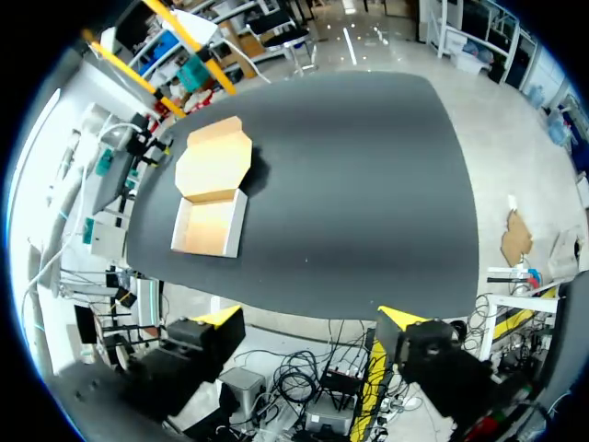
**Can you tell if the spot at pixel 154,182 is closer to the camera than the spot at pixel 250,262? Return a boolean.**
false

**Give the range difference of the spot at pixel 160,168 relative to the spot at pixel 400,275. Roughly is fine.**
about 11 inches

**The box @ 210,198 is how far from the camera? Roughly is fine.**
about 17 inches

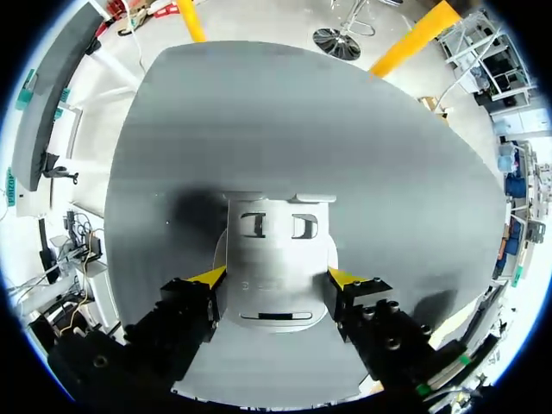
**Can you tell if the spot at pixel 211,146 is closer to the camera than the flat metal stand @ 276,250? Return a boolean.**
false

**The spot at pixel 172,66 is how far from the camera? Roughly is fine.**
about 6 inches

